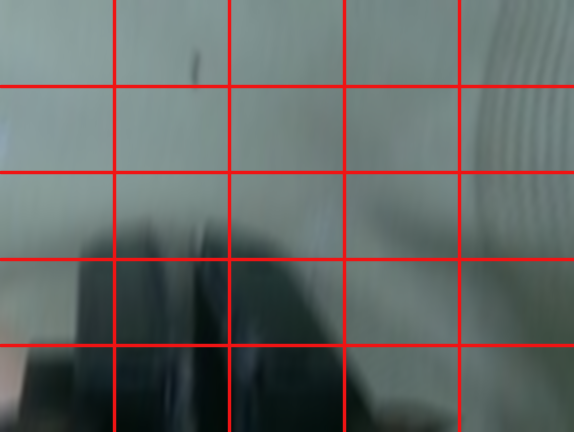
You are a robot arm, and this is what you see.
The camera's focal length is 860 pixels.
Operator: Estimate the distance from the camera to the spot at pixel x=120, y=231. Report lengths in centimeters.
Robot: 9.8
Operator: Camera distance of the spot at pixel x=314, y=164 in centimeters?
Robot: 10.2
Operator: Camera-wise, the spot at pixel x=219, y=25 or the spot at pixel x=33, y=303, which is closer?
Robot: spot at pixel x=33, y=303
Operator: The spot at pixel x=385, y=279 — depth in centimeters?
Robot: 10.0
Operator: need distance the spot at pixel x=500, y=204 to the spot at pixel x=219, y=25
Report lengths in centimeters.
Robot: 4.5
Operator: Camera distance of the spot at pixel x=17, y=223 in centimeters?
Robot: 9.8
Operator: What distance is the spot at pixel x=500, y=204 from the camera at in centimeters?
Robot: 11.7
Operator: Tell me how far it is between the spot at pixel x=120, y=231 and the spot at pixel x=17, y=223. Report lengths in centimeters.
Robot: 1.2
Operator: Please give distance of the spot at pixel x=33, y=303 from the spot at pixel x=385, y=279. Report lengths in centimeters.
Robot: 4.1
